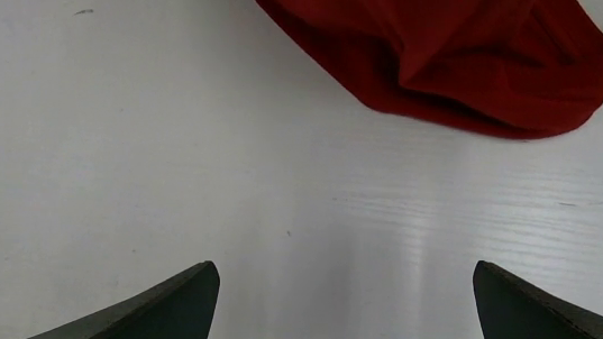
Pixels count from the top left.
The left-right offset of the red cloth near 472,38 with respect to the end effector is 7.1 centimetres right.
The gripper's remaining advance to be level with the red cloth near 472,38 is 15.3 centimetres.
